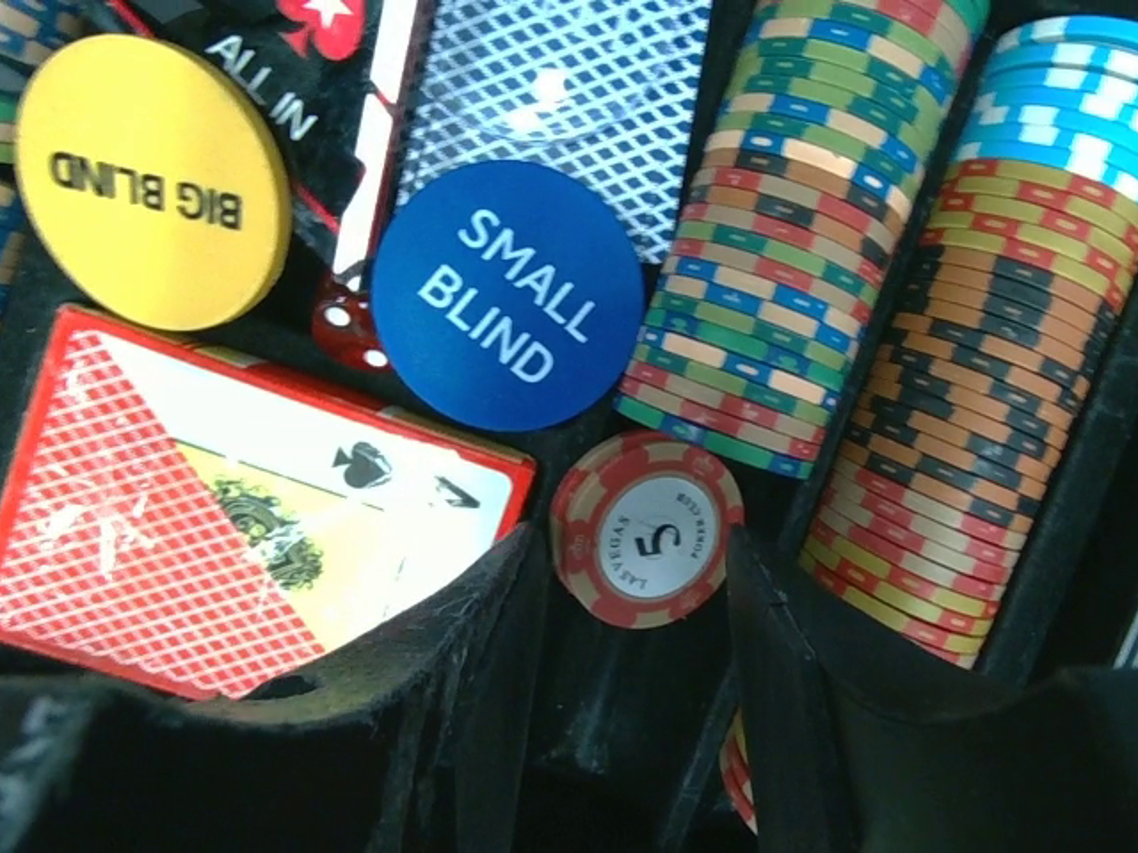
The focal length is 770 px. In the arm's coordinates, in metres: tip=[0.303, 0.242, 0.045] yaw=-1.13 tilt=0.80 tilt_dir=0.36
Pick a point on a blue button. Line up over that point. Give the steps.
Blue button: pixel (505, 271)
Spot straight below the gripper: (639, 537)
Offset right in the picture ≈ -0.024 m
Offset up in the picture ≈ 0.050 m
Picture right, in the arm's axes = (cos(yaw), sin(yaw)) = (cos(-1.13), sin(-1.13)) = (0.427, -0.904)
Picture up, in the arm's axes = (-sin(yaw), cos(yaw)) = (0.904, 0.427)
Move = offset right × picture right + offset up × picture up = -0.024 × (0.427, -0.904) + 0.050 × (0.904, 0.427) = (0.035, 0.043) m
Target = tip + move = (0.303, 0.242) + (0.035, 0.043) = (0.338, 0.285) m
Distance to move = √(0.035² + 0.043²) = 0.055 m
Lined up to begin with (within 0.02 m)? 0.055 ≥ 0.02, so no
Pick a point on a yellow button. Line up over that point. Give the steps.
Yellow button: pixel (148, 160)
Spot straight below the gripper: (639, 537)
Offset right in the picture ≈ -0.082 m
Offset up in the picture ≈ 0.067 m
Picture right, in the arm's axes = (cos(yaw), sin(yaw)) = (cos(-1.13), sin(-1.13)) = (0.427, -0.904)
Picture up, in the arm's axes = (-sin(yaw), cos(yaw)) = (0.904, 0.427)
Move = offset right × picture right + offset up × picture up = -0.082 × (0.427, -0.904) + 0.067 × (0.904, 0.427) = (0.026, 0.103) m
Target = tip + move = (0.303, 0.242) + (0.026, 0.103) = (0.329, 0.345) m
Distance to move = √(0.026² + 0.103²) = 0.106 m
Lined up to begin with (within 0.02 m)? 0.106 ≥ 0.02, so no
